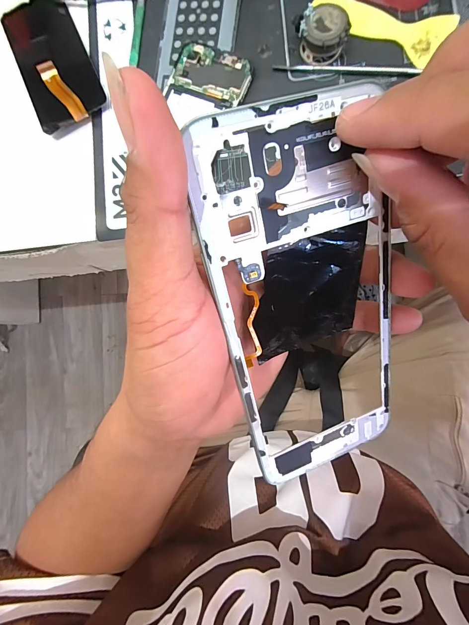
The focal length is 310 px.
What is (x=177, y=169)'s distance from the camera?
8.7 cm

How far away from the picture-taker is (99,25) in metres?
0.309

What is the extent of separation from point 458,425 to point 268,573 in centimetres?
33.4

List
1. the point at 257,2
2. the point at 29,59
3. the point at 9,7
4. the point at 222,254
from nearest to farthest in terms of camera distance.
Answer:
the point at 222,254, the point at 257,2, the point at 9,7, the point at 29,59

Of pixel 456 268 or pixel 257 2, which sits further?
pixel 257 2

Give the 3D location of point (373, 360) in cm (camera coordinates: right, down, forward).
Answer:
(21.4, 7.4, 47.7)

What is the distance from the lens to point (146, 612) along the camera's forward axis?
0.659ft

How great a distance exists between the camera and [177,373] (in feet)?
0.354

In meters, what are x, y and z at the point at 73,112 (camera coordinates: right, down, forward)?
(-0.149, -0.186, 0.288)

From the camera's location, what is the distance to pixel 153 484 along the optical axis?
181mm

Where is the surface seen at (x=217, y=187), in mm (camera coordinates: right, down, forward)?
(-6, -41, 101)

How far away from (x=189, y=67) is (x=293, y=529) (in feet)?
1.347

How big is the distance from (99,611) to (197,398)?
0.179 m

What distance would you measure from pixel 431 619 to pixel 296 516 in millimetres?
110

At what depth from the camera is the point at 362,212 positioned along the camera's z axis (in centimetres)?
11.9

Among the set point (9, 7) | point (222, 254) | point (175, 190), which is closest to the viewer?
point (175, 190)

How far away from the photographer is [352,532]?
26.4 centimetres

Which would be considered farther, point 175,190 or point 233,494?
point 233,494

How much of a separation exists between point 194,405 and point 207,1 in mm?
373

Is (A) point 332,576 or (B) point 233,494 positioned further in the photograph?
(B) point 233,494

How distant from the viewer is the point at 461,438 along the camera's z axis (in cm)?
39.6

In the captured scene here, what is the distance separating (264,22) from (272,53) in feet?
0.105

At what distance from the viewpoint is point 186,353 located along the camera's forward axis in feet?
0.349
